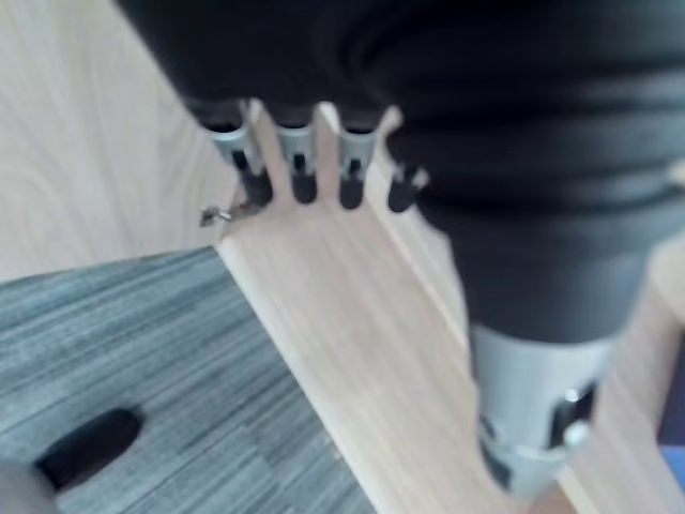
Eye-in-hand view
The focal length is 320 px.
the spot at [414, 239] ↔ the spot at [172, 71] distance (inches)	8.6
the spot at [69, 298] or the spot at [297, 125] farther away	spot at [69, 298]
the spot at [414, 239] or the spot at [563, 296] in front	spot at [563, 296]
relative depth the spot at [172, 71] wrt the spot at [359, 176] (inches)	-2.5
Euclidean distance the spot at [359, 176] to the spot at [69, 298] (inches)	23.0
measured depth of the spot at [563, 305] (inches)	1.7
